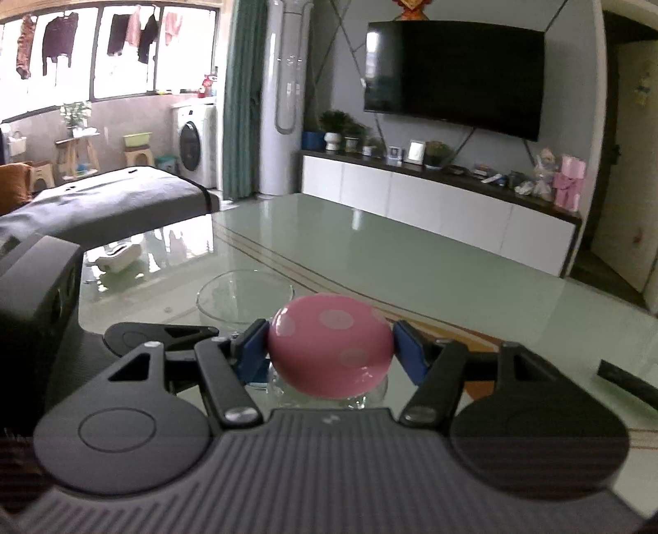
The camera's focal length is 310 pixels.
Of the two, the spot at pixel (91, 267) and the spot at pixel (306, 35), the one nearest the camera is the spot at pixel (91, 267).
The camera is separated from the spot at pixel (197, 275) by 0.41 metres.
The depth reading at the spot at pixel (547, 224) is 1.23 metres.
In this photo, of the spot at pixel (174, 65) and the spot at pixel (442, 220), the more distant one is the spot at pixel (174, 65).
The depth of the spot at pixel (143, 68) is 2.28 metres.
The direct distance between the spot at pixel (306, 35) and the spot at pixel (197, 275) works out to 2.29 metres.
